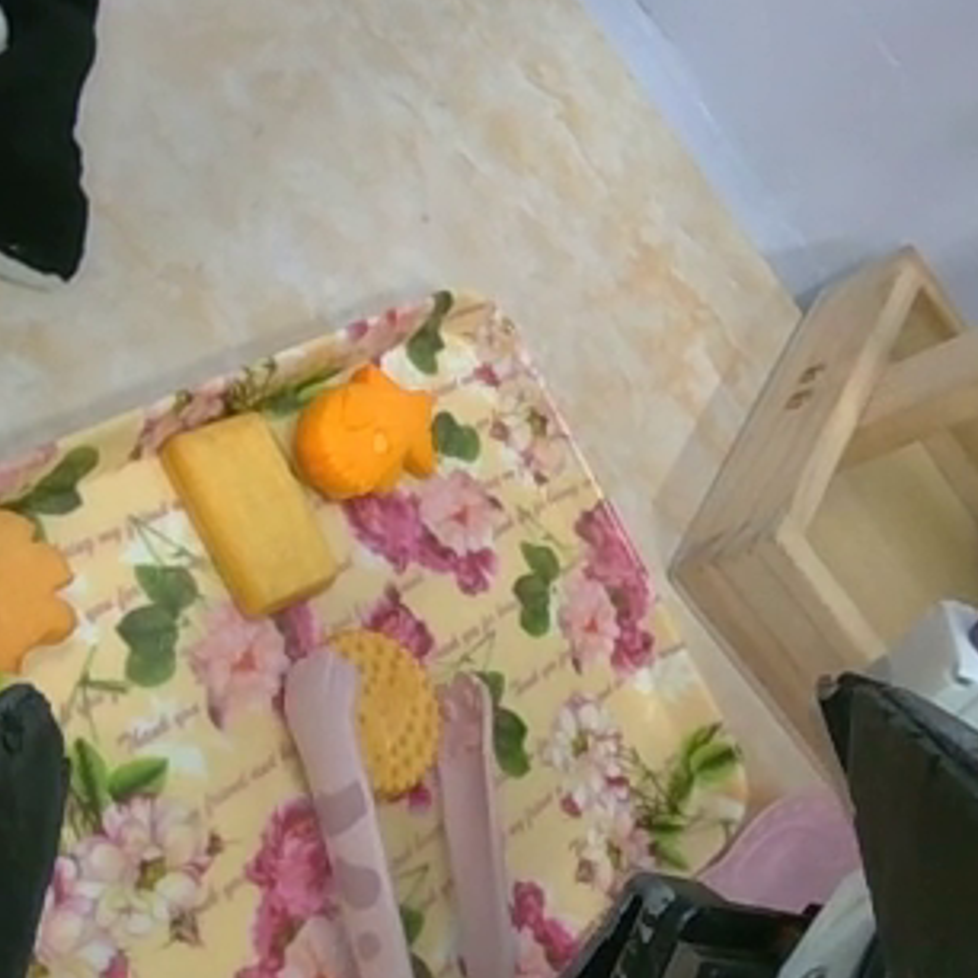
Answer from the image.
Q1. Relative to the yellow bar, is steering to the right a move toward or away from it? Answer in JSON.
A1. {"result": "away from"}

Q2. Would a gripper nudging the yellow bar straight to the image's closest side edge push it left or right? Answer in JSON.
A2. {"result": "left"}

